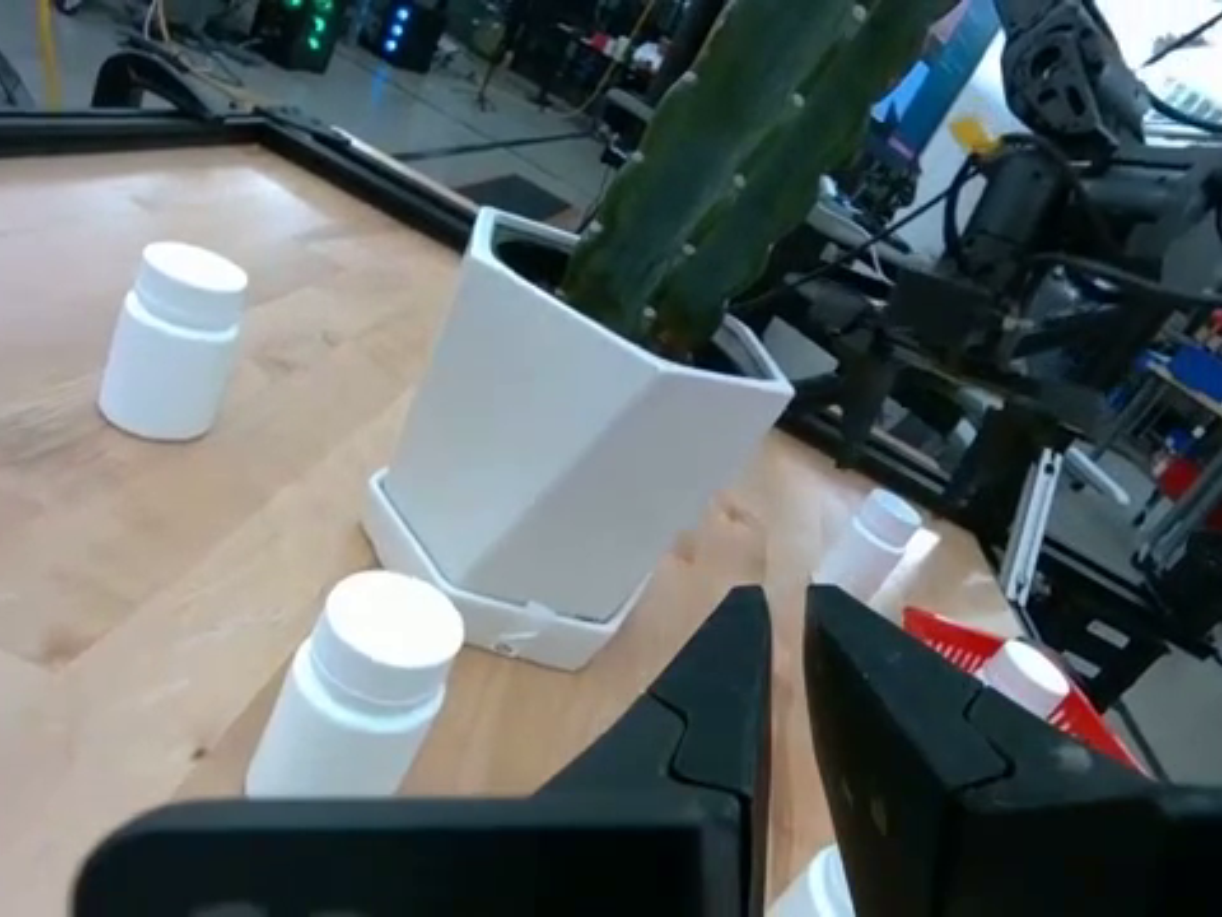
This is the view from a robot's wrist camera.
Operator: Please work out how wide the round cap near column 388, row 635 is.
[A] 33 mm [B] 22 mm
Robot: A
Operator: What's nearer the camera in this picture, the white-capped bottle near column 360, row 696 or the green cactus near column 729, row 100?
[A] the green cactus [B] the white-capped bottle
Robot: B
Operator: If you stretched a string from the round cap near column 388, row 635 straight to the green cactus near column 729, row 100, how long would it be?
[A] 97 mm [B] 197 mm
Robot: B
